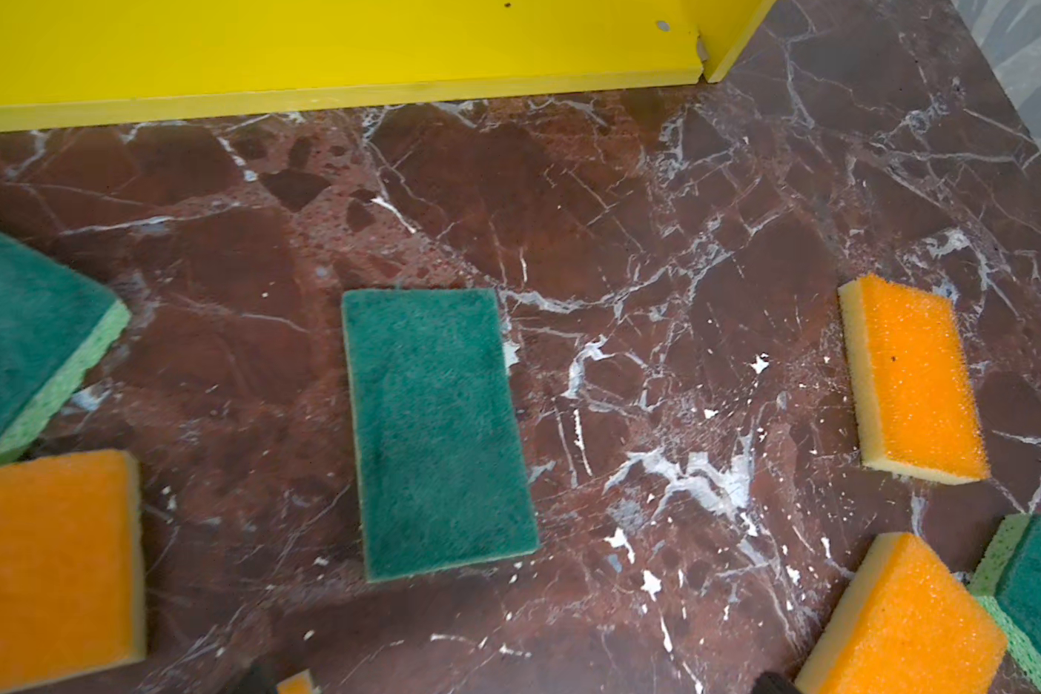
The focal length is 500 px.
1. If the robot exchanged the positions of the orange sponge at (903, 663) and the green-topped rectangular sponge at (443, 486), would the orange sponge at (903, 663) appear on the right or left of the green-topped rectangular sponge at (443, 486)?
left
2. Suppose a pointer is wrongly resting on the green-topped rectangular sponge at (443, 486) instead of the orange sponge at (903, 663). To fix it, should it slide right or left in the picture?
right
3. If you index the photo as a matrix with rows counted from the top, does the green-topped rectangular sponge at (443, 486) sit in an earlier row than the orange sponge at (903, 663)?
yes
